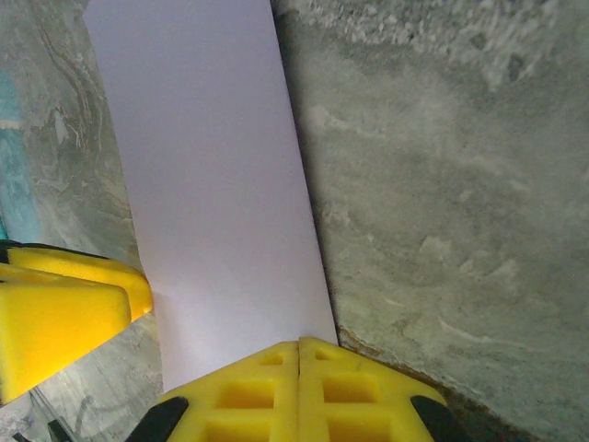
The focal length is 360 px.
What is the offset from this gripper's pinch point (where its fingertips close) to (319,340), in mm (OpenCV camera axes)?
(5, -6, -5)

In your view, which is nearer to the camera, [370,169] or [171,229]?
[370,169]

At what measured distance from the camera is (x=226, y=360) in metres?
0.123

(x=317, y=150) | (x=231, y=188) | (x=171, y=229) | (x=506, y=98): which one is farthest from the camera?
(x=171, y=229)

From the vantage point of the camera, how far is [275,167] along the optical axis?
8.8 cm

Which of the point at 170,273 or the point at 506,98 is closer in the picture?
the point at 506,98

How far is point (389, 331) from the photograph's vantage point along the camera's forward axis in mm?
75

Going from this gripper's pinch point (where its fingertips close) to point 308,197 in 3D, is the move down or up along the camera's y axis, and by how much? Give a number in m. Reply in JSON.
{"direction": "up", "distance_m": 0.041}

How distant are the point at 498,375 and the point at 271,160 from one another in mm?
65

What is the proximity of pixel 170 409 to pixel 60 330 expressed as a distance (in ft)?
0.240

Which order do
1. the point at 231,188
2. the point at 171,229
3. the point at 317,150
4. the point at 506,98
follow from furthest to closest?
the point at 171,229
the point at 231,188
the point at 317,150
the point at 506,98

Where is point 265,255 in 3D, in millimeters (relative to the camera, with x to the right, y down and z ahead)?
(-8, 9, 97)

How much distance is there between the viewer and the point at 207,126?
0.104 meters

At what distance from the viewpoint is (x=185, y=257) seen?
129 mm

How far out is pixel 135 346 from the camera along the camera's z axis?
19.0 centimetres

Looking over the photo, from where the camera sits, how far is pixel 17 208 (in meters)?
0.345

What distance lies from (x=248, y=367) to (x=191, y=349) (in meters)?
0.075

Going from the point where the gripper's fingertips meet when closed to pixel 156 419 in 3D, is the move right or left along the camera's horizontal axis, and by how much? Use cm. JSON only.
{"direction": "left", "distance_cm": 2.4}

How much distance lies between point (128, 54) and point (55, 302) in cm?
8.8

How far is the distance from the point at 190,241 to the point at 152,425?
0.074 metres

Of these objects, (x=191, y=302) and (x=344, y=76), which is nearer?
(x=344, y=76)

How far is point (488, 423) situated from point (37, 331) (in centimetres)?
12.0

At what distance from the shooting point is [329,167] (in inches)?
3.05

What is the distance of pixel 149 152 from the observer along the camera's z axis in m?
0.132

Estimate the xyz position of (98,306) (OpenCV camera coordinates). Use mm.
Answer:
(-67, 29, 121)

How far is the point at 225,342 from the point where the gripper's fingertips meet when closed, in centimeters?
3.8

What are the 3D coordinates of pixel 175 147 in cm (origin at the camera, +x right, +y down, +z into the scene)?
(-4.0, -2.4, 11.8)
